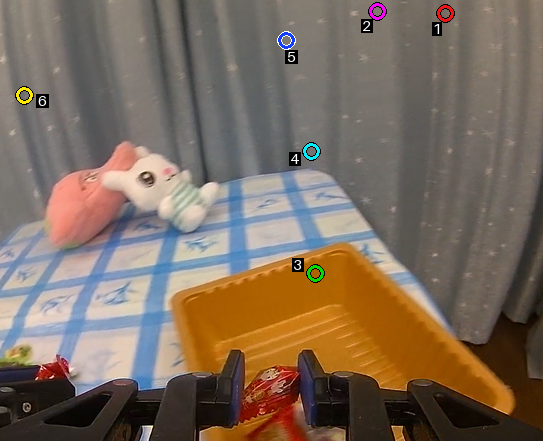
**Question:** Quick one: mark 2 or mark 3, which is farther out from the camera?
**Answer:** Mark 2 is the farther one.

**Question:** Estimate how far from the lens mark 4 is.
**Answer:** It's roughly 89.6 centimeters from the lens.

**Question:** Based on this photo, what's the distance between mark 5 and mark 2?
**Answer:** Around 22.4 centimeters, point to point.

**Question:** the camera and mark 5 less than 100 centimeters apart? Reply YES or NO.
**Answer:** YES

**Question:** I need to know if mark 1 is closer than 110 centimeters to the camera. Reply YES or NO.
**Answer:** YES

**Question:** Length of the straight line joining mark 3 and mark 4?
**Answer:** Close to 54.3 centimeters.

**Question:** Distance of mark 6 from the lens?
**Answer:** About 71.1 centimeters.

